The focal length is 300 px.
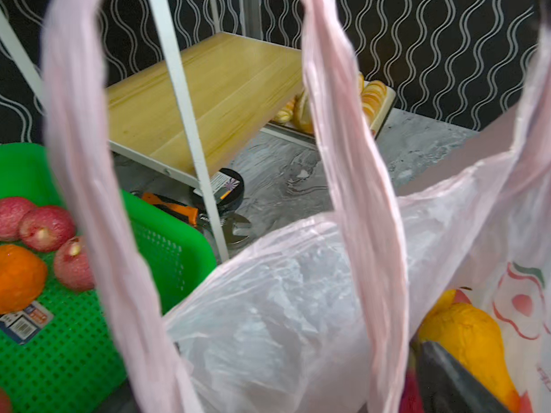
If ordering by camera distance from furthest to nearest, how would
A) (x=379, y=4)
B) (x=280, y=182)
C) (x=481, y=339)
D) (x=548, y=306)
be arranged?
(x=379, y=4) → (x=280, y=182) → (x=481, y=339) → (x=548, y=306)

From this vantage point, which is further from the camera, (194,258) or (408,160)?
(408,160)

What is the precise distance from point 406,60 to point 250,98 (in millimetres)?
451

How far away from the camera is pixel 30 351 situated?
0.336 m

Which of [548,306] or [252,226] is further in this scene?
[252,226]

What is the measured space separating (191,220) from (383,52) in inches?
21.02

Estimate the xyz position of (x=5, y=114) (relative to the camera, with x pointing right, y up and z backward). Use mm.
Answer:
(-370, 120, -441)

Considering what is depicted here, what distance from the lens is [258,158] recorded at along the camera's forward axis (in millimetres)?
540

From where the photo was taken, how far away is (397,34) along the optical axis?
1.959ft

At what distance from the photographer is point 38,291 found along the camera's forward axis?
36.3 centimetres

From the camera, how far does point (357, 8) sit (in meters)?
0.611

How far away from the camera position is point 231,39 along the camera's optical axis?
0.476 metres

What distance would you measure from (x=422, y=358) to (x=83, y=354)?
35.2 cm

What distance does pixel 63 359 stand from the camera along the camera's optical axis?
33.0 cm

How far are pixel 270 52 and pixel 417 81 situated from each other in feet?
1.247

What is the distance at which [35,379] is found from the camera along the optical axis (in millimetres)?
319

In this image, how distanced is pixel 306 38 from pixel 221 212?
0.371 m

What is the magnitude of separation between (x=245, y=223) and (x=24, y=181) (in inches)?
11.59

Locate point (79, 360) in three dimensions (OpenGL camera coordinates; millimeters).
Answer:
(-195, -143, -330)

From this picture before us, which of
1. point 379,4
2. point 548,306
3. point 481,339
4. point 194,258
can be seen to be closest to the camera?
point 548,306

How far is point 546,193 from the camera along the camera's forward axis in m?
0.156

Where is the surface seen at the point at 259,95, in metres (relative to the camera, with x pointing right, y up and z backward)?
(-0.018, 0.127, -0.360)
